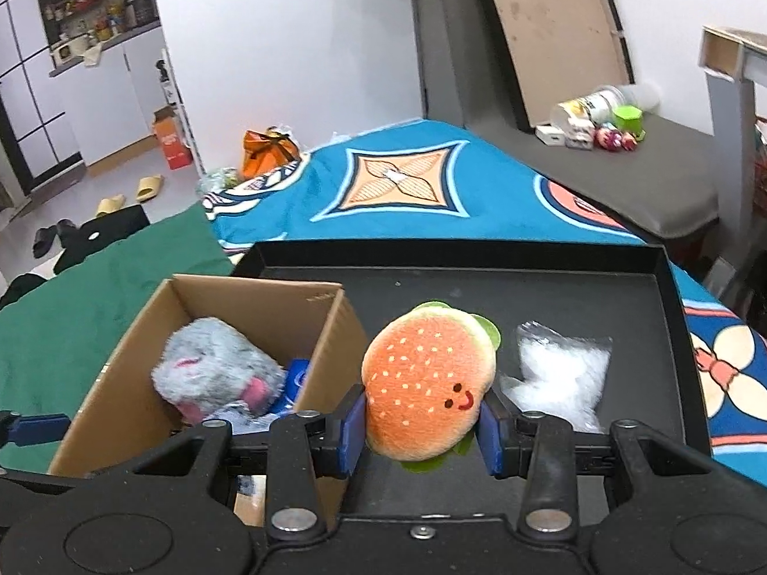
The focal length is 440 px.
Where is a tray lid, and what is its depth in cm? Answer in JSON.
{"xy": [556, 32], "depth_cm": 73.9}
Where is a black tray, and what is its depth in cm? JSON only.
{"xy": [576, 288], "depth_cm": 37.8}
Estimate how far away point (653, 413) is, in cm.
28.2
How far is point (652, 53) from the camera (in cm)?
75.4
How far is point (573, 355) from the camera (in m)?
0.29
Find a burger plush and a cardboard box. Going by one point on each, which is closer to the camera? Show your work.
Burger plush: pixel (427, 367), depth ≈ 13.0 cm
Cardboard box: pixel (166, 129), depth ≈ 177.1 cm
Compare the depths: 13.0 < 177.1
Closer: burger plush
